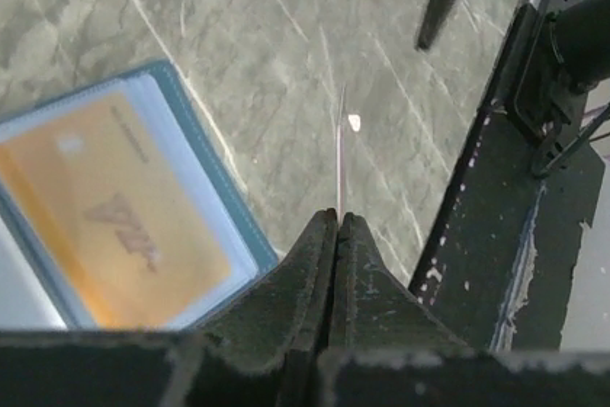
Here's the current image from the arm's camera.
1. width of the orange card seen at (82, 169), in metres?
It measures about 0.054 m.
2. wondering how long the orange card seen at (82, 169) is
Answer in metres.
Around 0.085 m long.
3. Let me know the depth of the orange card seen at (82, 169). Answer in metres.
About 0.229 m.
